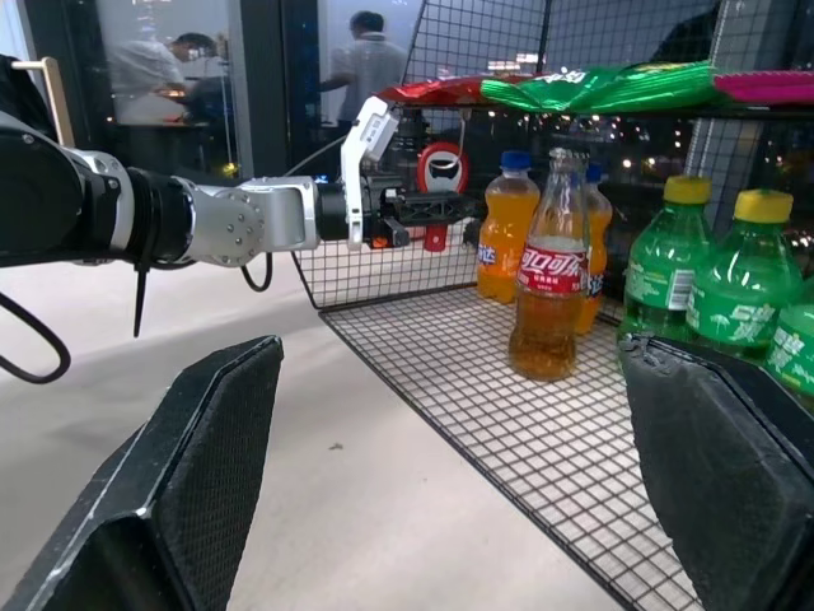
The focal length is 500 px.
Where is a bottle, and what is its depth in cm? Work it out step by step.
Position in the image: (513, 194)
Opposite edges: (486, 297), (524, 151)
Span in pixels = √((524 - 486)² + (297 - 151)²) = 151 px
Real span ≈ 15.4 cm
Depth = focal length · real span / span in pixels = 500 · 15.4 / 151 = 51.0 cm
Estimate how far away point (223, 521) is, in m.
0.070
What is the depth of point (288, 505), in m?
0.267
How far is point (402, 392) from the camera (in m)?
0.375
